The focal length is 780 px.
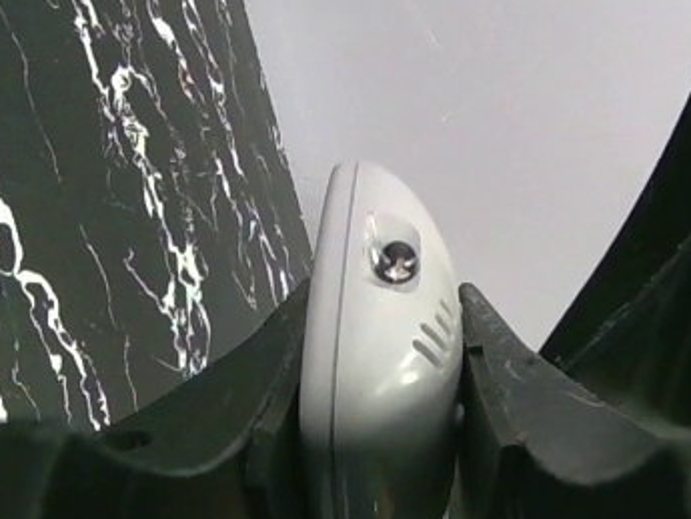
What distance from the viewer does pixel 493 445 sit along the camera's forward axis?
3.17 inches

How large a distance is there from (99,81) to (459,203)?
1.366ft

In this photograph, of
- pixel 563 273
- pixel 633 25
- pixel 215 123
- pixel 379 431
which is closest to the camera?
pixel 379 431

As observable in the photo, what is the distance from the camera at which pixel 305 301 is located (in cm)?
12.9

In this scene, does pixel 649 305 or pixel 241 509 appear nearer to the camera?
pixel 241 509

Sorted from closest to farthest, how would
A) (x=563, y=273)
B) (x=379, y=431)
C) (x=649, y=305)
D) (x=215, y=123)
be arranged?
(x=379, y=431), (x=649, y=305), (x=215, y=123), (x=563, y=273)

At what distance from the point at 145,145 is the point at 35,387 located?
0.170 metres

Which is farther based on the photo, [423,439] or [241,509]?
[423,439]

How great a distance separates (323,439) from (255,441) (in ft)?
0.043

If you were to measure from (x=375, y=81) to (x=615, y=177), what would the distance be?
0.243m

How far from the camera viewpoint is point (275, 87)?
700mm

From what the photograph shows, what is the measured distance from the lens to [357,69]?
2.364 ft

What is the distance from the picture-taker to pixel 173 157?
0.480 meters

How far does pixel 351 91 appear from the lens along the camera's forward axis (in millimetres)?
729

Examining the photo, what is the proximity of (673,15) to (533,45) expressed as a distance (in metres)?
0.125

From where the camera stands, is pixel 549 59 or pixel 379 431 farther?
pixel 549 59

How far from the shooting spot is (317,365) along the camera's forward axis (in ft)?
0.292

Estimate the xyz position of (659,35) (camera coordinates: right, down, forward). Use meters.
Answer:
(0.280, -0.199, 0.663)

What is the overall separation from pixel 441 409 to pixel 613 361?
0.240 feet

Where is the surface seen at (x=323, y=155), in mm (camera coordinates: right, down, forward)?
(-20, -101, 754)

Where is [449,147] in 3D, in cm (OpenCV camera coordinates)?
(10.0, -10.7, 73.2)

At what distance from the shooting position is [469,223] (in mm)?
755

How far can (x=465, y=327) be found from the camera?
0.380 ft
